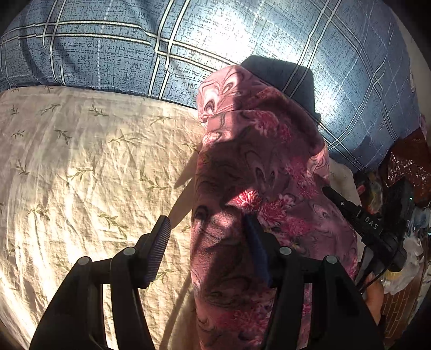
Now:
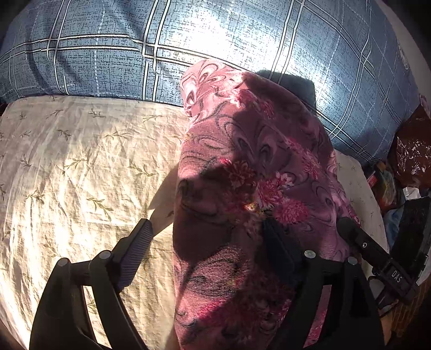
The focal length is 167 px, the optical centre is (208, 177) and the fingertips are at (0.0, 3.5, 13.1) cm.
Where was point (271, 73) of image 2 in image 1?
[286, 86]
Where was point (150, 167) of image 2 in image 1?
[162, 179]
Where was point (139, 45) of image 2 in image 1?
[152, 40]
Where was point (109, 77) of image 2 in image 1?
[113, 70]
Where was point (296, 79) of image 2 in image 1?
[309, 94]
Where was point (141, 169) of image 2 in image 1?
[152, 182]
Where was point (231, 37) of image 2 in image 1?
[254, 43]
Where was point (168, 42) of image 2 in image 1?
[185, 39]
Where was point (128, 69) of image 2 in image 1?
[136, 63]
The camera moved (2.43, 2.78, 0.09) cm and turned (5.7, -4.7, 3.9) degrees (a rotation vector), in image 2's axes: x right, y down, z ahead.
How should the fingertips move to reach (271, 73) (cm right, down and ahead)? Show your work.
In image 1: (286, 86)
Lens distortion: too large to triangulate
Depth ≈ 17.8 cm
Right of the camera ≈ 8.4 cm
Down from the camera ≈ -13.7 cm
From the fingertips = (right, down, depth) - fingertips = (8.4, -13.7, 17.8) - (0.0, 3.5, 13.1) = (8.4, -17.2, 4.7) cm
Between the fingers? no
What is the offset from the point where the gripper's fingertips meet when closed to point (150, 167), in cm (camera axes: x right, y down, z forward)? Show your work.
In image 1: (162, 179)
Lens distortion: small
Without the rotation = (162, 179) rotated by (-5.7, 4.7, -3.9) degrees = (177, 198)
Parallax in y = 198 - 167 = 31 px
Pixels from centre = 198 - 177 = 21 px
Depth = (focal length × move down - pixels from centre × move ahead) / parallax = (167 × 2.78 - 21 × 0.09) / 31 = (464.26 - 1.89) / 31 = 462.37 / 31 = 14.9 cm
Right of the camera ≈ -5.4 cm
Down from the camera ≈ -0.9 cm
From the fingertips = (right, down, depth) - fingertips = (-5.4, -0.9, 14.9) - (0.0, 3.5, 13.1) = (-5.4, -4.4, 1.8) cm
Between the fingers? no
